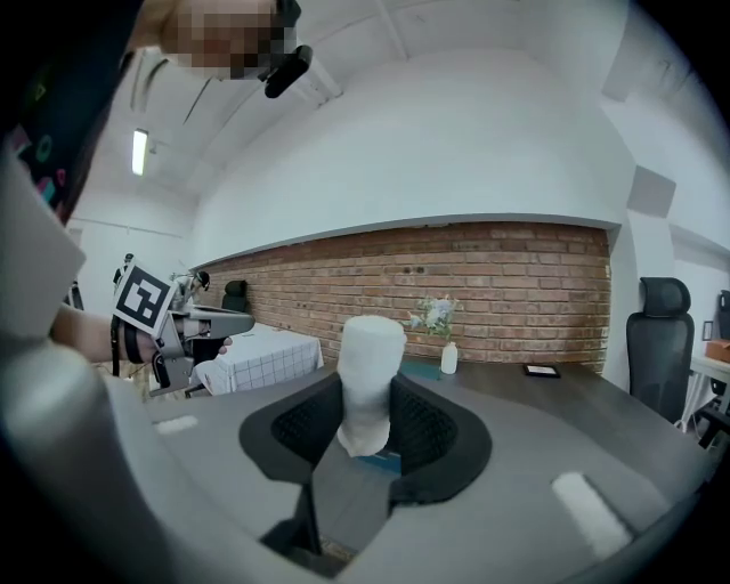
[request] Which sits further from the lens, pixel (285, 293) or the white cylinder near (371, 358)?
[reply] pixel (285, 293)
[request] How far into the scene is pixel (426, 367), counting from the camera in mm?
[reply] around 552 mm
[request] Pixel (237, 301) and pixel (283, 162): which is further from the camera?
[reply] pixel (237, 301)
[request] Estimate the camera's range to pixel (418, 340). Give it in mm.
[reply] around 827 mm
